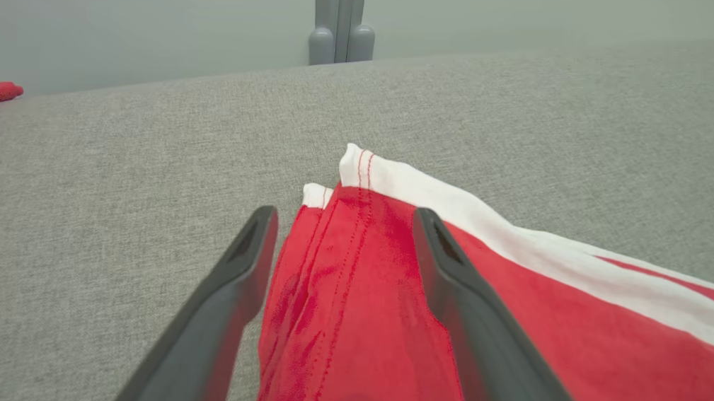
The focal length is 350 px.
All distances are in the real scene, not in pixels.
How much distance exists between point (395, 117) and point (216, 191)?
4.87 inches

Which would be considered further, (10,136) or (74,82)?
(74,82)

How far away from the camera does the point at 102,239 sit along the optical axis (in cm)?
15.5

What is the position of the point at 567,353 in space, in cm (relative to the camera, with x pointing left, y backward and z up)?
(-8.2, -13.9, -6.0)

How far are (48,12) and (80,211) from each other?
0.42 meters

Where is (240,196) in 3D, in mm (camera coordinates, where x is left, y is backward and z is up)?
(61, -177, 2)

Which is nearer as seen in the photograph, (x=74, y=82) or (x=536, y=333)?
(x=536, y=333)

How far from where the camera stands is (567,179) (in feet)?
0.69

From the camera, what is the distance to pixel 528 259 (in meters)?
0.16

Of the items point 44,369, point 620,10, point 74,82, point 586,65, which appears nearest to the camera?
point 44,369

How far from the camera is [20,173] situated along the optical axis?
173 millimetres

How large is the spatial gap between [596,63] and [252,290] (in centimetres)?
35.8

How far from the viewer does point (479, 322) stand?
0.235 ft

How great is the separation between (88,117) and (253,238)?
201mm

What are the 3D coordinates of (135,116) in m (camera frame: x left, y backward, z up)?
(0.142, -0.211, 0.054)

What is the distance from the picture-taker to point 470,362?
70mm

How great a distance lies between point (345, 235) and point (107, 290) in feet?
0.35

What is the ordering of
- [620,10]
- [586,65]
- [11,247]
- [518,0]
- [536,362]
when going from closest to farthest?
[536,362], [11,247], [586,65], [518,0], [620,10]

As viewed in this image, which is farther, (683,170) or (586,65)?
(586,65)

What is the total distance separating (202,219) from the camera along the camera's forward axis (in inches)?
6.56

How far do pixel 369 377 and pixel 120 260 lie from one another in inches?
4.75

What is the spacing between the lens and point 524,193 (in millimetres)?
200

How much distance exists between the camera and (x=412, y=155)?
8.19 inches
